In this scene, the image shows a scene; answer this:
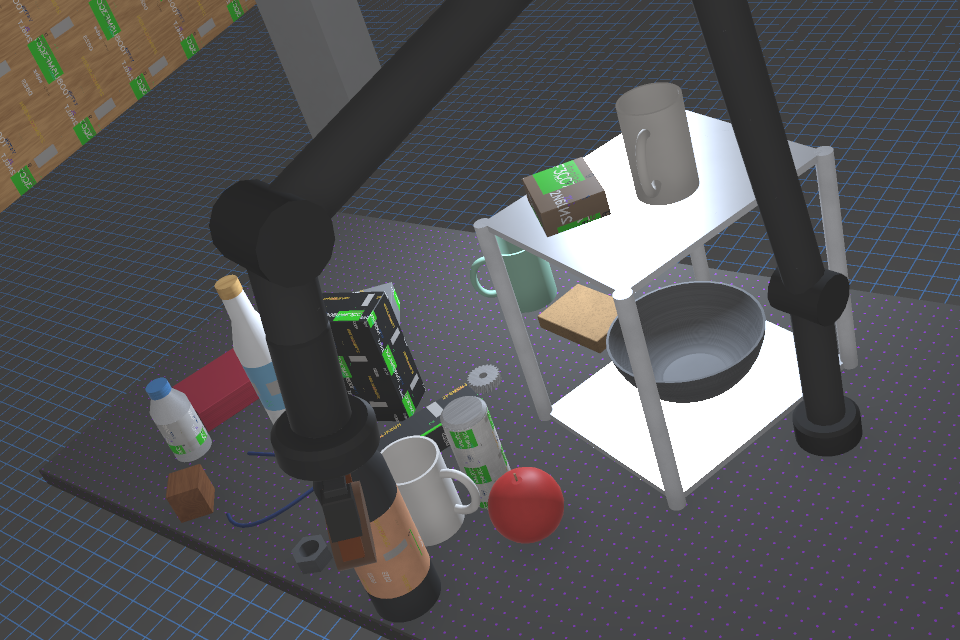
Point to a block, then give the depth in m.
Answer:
(190, 493), 1.403 m

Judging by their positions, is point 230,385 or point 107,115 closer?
point 230,385

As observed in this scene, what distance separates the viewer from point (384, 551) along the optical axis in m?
1.14

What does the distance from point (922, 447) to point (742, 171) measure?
1.136 ft

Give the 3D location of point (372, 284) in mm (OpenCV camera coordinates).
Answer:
(-166, -55, 1749)

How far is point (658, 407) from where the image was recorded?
3.703 feet

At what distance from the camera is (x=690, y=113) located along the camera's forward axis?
1291mm

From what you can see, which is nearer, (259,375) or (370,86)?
(370,86)

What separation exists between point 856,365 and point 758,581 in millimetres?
326

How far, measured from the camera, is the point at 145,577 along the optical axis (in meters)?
2.56

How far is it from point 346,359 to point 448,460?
18.2 cm

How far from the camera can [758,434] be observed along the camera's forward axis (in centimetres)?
126.0

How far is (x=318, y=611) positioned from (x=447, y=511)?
3.869ft

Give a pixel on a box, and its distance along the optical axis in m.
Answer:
[374, 353], 1.395 m

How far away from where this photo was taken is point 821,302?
1.09m

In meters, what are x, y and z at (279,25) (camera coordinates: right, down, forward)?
(-0.676, -0.992, 3.812)

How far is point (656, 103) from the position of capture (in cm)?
115.4

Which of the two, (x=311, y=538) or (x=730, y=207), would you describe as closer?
(x=730, y=207)

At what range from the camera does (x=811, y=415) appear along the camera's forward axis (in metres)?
1.20
